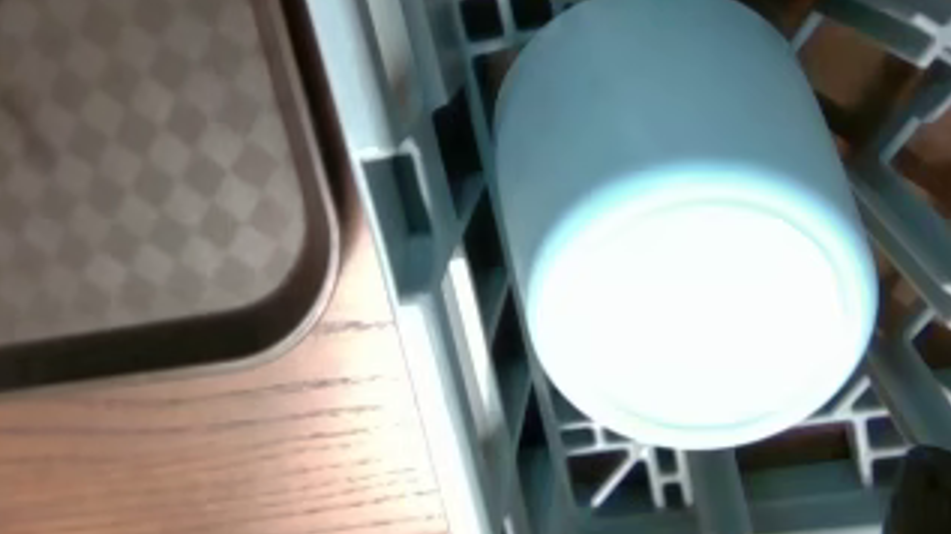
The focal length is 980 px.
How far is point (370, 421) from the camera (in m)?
0.326
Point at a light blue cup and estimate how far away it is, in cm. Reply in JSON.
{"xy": [676, 196], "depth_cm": 17.5}
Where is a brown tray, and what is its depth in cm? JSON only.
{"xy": [94, 196], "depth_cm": 31.6}
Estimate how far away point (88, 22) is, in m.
0.298
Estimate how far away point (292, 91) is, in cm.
29.3
